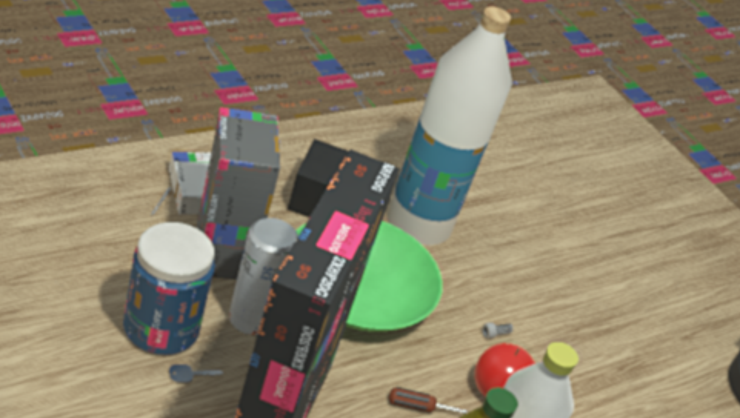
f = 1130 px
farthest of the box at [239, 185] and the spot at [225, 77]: the spot at [225, 77]
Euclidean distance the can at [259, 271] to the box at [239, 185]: 0.10 metres
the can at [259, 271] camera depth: 1.17 metres
